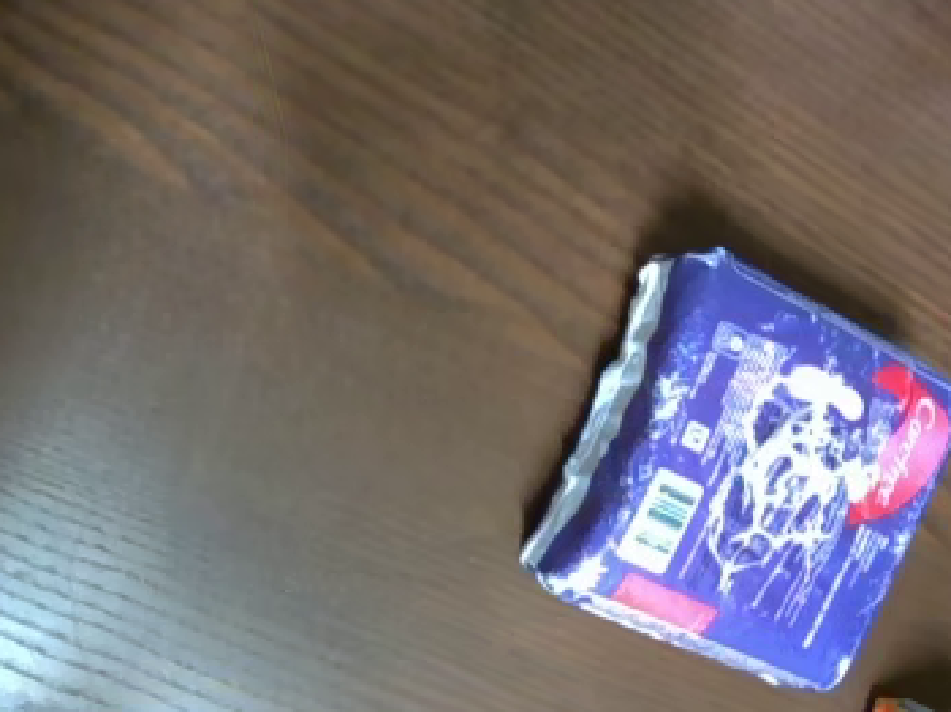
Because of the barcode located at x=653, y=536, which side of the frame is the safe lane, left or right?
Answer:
Left.
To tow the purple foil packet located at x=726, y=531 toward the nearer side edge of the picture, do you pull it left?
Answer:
No.
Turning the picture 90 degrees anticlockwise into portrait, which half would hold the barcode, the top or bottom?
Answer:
Top.
